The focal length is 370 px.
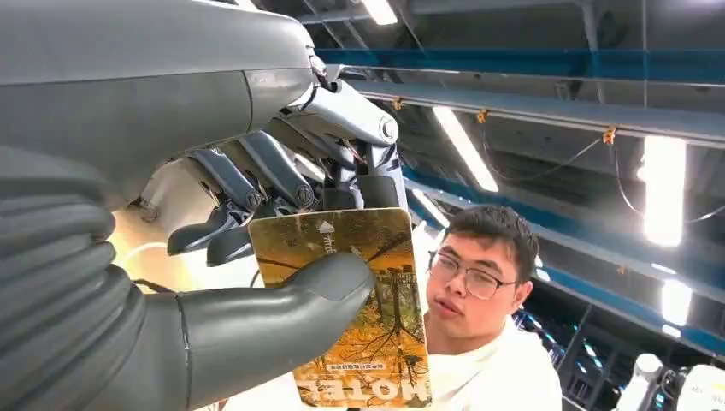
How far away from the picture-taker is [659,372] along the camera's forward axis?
1.615 m

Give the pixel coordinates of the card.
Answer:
[359, 318]
